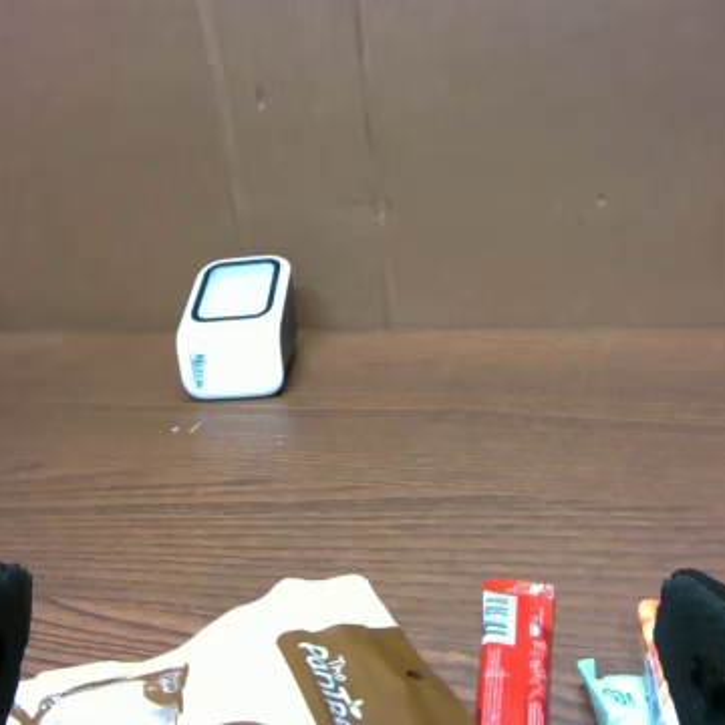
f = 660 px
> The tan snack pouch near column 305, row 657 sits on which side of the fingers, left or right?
left
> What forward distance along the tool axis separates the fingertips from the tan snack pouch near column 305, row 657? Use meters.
about 0.126 m
